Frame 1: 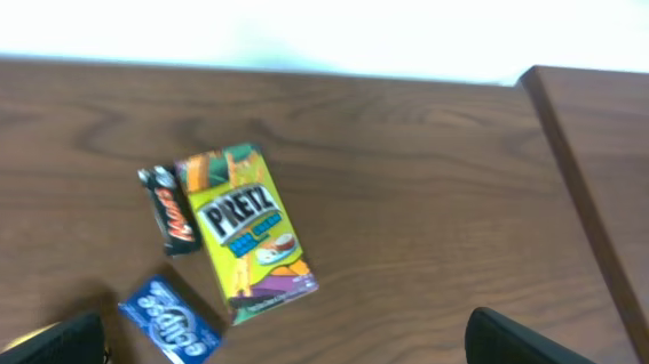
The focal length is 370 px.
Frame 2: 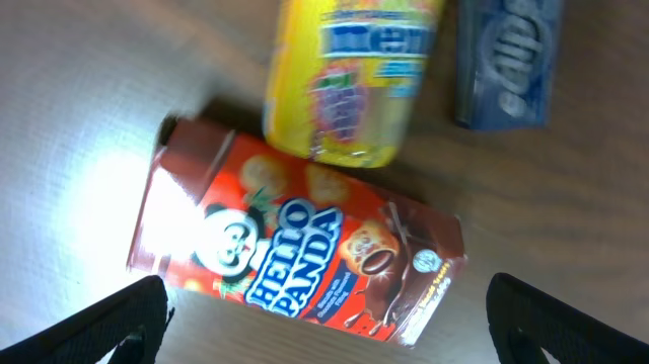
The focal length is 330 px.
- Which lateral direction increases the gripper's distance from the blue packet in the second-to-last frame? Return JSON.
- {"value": "right"}
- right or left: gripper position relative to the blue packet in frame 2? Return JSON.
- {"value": "left"}
